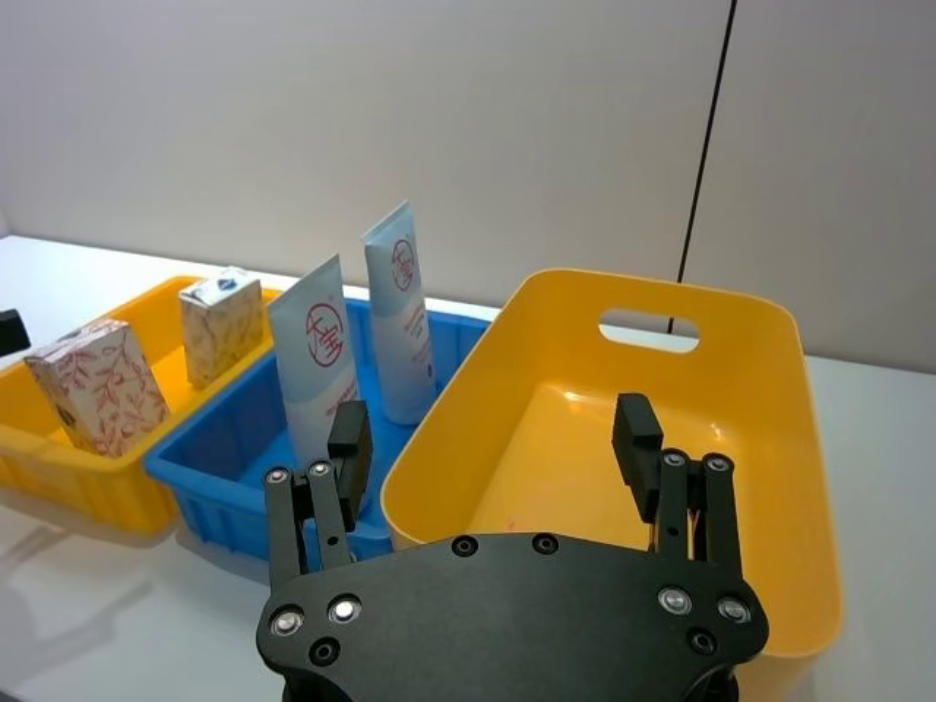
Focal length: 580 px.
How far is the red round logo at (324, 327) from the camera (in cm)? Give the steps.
True span ~ 3.5 cm
Edges: (324, 304), (324, 366)
Span in the image = 366 - 304 = 62 px
Distance from the camera = focal length * true span / span in the image = 580 * 3.5 / 62 = 32.7 cm
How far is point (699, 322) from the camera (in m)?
0.420
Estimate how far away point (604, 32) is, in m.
0.458
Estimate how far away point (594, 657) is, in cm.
10.1
